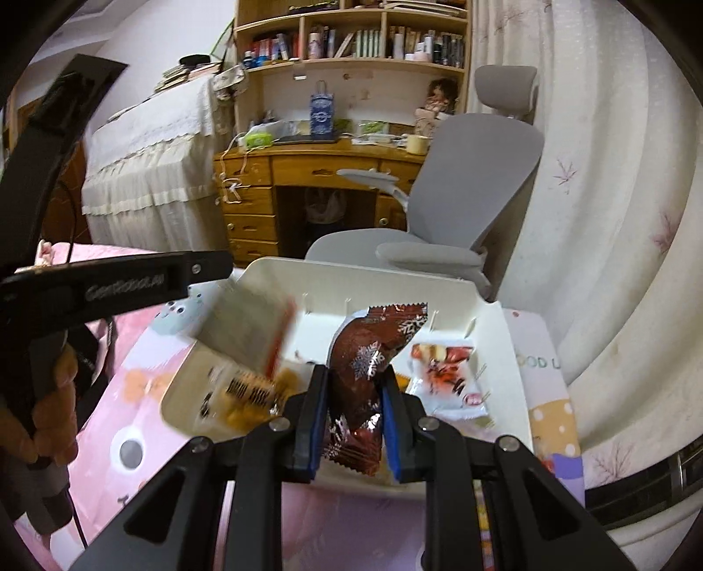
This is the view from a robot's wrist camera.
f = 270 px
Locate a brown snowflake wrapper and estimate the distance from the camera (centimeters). column 367, row 356, 10.6cm
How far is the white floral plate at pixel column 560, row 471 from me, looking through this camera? There isn't a white floral plate in this view.
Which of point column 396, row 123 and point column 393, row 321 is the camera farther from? Point column 396, row 123 sits farther back.
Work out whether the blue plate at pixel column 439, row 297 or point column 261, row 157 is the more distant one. The camera can't see the blue plate from here.
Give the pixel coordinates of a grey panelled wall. This image doesn't seem to have a grey panelled wall in it.
